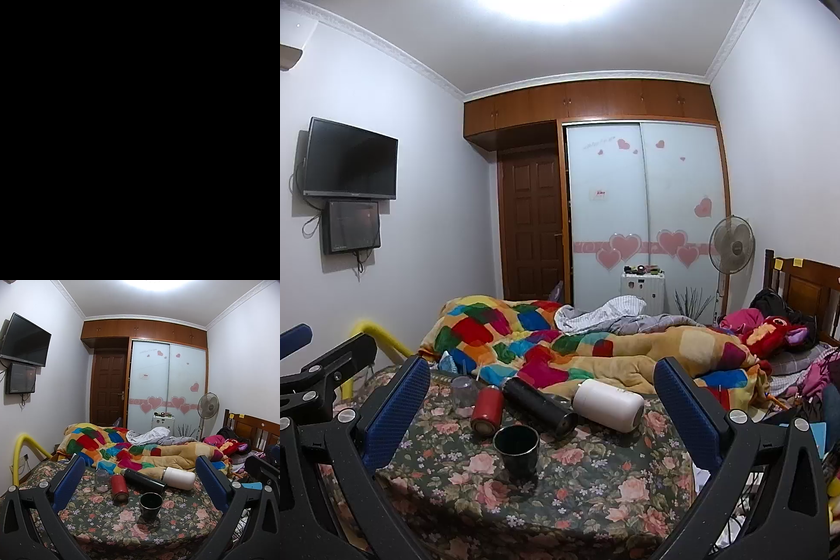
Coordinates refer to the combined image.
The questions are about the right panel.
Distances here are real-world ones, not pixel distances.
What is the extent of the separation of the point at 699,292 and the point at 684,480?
216.7 centimetres

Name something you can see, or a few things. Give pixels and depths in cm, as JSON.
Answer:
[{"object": "bed", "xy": [591, 340], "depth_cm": 103.6}]

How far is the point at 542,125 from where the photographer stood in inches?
90.89

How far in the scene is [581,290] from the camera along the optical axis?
2.46 m

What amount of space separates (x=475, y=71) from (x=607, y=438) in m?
2.75

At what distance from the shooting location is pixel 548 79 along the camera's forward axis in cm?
208.8

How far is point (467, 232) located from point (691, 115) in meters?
2.54

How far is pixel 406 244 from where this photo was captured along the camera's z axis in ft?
5.58

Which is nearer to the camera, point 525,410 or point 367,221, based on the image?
point 525,410

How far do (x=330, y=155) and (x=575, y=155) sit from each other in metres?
1.98

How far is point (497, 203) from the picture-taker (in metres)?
3.10

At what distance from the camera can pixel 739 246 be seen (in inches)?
62.91

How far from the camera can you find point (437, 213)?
207.6 cm

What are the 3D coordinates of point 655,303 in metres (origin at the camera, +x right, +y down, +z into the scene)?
(0.745, 0.180, 1.990)

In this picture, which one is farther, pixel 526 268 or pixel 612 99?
pixel 526 268

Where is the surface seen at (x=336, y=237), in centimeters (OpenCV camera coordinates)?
(-116.2, -23.1, 102.1)

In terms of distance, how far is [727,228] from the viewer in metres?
1.62

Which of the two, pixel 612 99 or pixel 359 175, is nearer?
pixel 359 175
